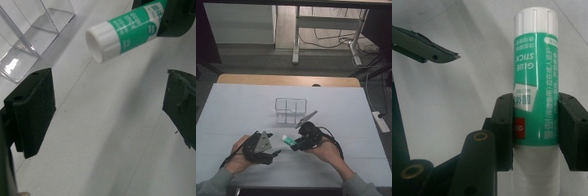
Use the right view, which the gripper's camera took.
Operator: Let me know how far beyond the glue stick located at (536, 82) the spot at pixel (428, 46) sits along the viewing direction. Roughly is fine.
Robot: About 0.05 metres
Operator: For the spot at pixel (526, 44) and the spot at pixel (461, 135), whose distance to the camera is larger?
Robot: The spot at pixel (461, 135)
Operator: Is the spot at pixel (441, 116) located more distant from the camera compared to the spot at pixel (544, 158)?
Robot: Yep
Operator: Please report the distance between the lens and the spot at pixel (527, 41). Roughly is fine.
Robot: About 0.07 metres
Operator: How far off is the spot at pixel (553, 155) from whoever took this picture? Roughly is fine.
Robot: About 0.07 metres
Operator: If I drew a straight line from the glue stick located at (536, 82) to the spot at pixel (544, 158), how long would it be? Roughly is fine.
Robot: About 0.03 metres
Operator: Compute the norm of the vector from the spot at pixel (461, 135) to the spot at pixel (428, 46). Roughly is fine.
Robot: About 0.09 metres
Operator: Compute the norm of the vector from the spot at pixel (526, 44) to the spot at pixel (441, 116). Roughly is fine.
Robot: About 0.13 metres
